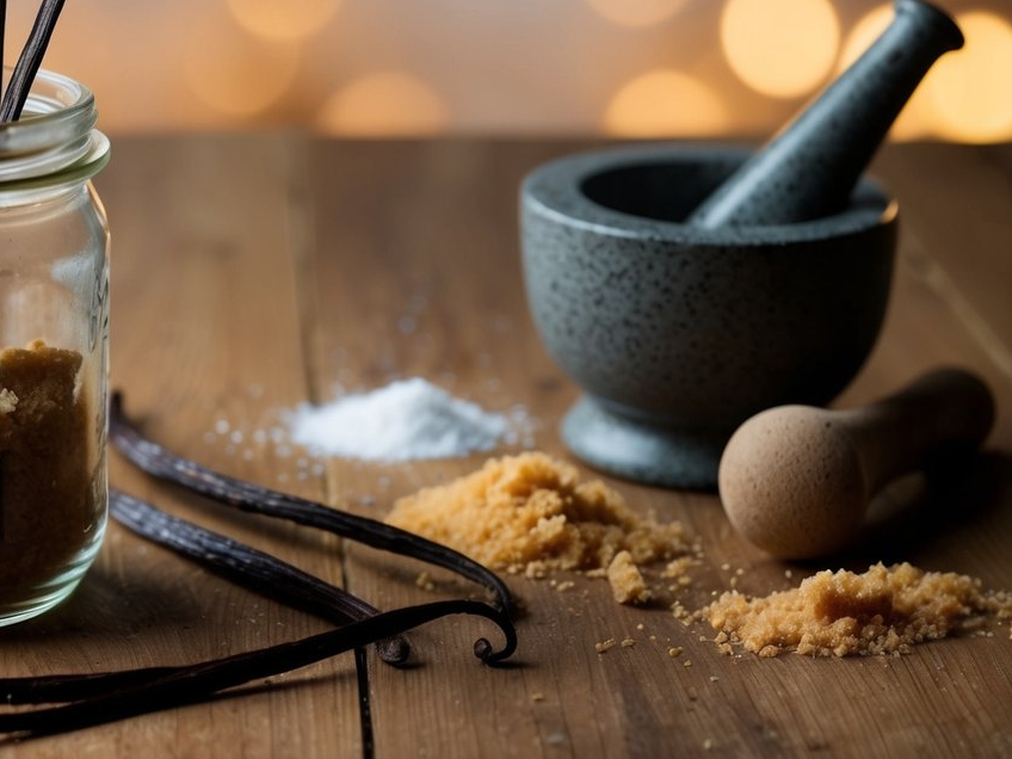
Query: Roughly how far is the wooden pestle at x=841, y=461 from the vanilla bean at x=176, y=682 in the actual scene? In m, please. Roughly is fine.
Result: Around 0.19 m.
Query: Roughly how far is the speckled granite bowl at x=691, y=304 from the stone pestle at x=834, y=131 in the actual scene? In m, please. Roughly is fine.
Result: Around 0.07 m.
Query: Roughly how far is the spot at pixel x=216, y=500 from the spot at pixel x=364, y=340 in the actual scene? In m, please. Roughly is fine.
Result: Around 0.14 m.
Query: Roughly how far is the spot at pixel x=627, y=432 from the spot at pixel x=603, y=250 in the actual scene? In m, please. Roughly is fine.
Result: Around 0.06 m.
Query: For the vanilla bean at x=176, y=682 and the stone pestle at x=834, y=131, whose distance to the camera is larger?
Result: The stone pestle is further.
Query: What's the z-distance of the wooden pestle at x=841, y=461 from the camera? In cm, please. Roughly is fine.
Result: 64 cm.
